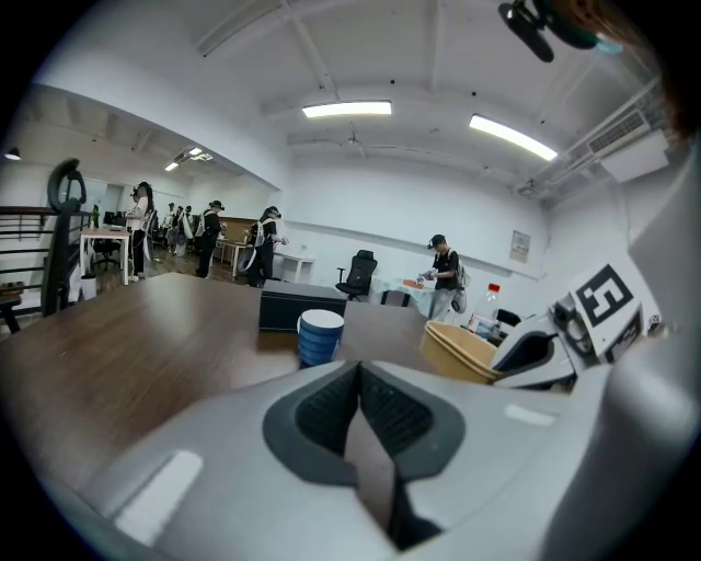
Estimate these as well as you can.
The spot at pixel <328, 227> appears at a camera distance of 3.62m.
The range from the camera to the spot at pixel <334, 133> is 2.71m.
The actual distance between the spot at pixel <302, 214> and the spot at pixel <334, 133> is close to 1.93m.
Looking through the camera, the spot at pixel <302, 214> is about 3.70m away.
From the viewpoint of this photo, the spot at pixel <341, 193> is 3.45m away.
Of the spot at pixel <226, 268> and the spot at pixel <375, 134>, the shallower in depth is the spot at pixel <375, 134>.
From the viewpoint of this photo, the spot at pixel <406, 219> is 3.18m away.
